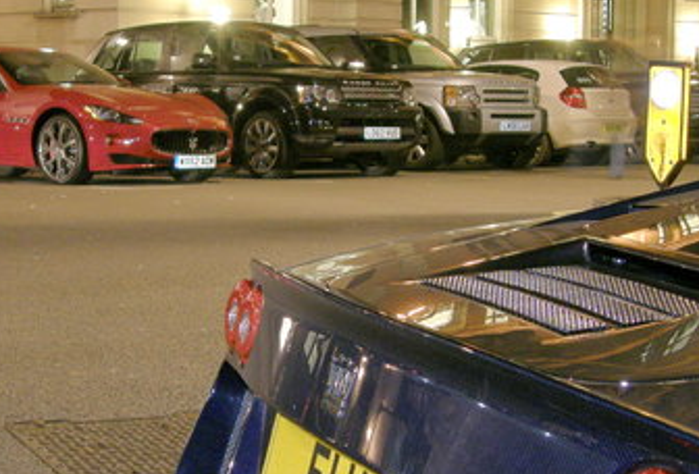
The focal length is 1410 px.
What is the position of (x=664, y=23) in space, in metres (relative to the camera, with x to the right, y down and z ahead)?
(7.76, -5.26, 34.83)

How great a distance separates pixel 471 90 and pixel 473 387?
1631 centimetres

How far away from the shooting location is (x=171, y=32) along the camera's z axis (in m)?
17.4

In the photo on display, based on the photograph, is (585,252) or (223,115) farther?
(223,115)

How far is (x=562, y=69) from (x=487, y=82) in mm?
1813

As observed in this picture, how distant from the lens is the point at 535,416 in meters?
1.92

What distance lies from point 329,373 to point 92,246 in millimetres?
7640

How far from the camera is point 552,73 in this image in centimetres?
1964

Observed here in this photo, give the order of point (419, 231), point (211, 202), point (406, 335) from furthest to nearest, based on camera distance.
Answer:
1. point (211, 202)
2. point (419, 231)
3. point (406, 335)

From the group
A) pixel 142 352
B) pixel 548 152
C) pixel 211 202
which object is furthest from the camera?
pixel 548 152

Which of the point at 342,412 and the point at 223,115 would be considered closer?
the point at 342,412

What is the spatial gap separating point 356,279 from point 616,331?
0.58 meters

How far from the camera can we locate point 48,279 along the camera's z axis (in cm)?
828

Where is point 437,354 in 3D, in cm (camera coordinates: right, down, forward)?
(13, 18, 212)

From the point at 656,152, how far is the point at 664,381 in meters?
10.7

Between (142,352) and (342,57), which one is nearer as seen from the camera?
(142,352)

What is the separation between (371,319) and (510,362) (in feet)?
1.11

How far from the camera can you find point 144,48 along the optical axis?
57.5 feet

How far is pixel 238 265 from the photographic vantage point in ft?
29.4

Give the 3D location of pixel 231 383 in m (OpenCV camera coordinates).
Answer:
(-0.23, 0.29, 2.77)

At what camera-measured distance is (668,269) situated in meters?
2.64

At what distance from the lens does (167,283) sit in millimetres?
8201

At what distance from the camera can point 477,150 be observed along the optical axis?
18.5m
